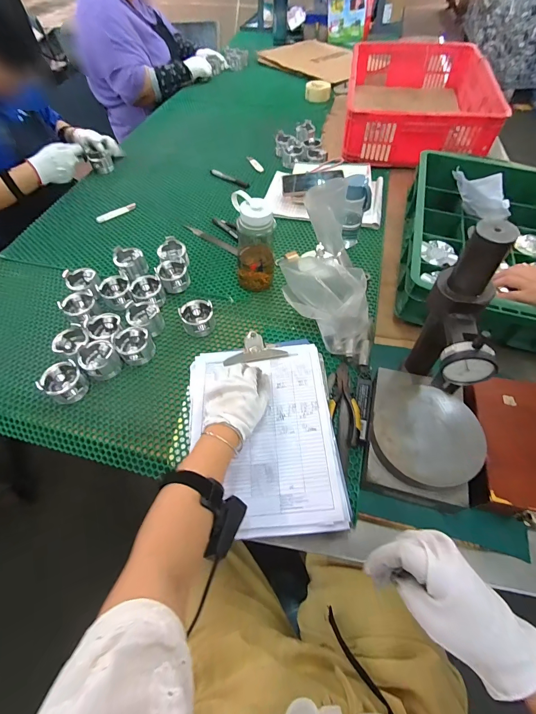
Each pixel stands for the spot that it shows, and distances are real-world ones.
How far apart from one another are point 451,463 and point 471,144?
940 mm

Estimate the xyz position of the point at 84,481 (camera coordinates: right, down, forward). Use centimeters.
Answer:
(-92.7, 63.0, 164.0)

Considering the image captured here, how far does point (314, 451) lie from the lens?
0.493 meters

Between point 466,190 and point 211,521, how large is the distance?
32.27 inches

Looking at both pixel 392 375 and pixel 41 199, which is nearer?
pixel 392 375

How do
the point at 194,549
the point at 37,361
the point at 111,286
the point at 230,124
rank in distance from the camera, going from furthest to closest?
1. the point at 230,124
2. the point at 111,286
3. the point at 37,361
4. the point at 194,549

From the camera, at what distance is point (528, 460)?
458mm

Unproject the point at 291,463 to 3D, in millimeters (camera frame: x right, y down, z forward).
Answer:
(36, 161, 488)

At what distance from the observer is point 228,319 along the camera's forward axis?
2.234 feet

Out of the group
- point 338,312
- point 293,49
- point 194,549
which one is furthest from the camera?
point 293,49

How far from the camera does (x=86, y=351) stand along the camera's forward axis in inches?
23.66

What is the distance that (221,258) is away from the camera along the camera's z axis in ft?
2.545

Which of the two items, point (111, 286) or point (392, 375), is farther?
point (111, 286)

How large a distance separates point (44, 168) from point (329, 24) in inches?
72.17

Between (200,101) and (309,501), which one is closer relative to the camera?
(309,501)

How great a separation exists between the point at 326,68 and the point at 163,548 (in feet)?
6.555

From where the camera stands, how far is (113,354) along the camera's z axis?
588 millimetres

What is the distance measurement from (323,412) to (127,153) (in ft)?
3.757

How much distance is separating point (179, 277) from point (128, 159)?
673mm

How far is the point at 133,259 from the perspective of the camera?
0.731 metres

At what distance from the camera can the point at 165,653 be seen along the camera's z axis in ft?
0.743

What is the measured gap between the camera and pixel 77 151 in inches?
35.98

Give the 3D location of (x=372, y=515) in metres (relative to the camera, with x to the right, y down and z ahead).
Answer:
(0.157, 0.239, 0.490)
